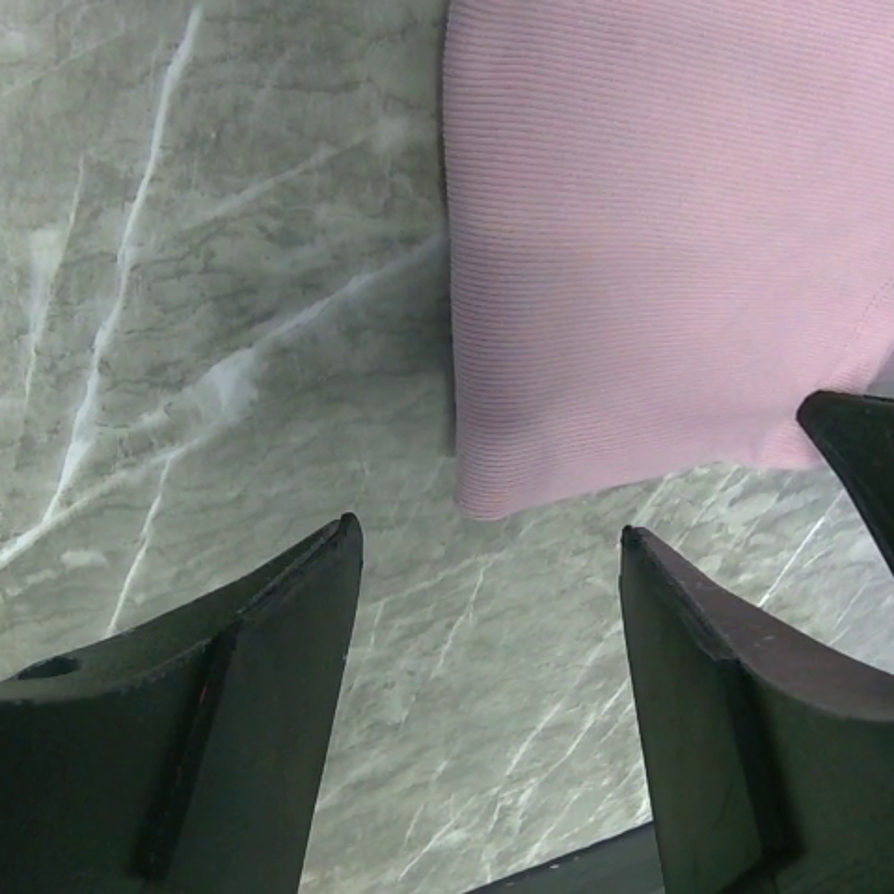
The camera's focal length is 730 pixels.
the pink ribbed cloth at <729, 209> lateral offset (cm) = 6.2 right
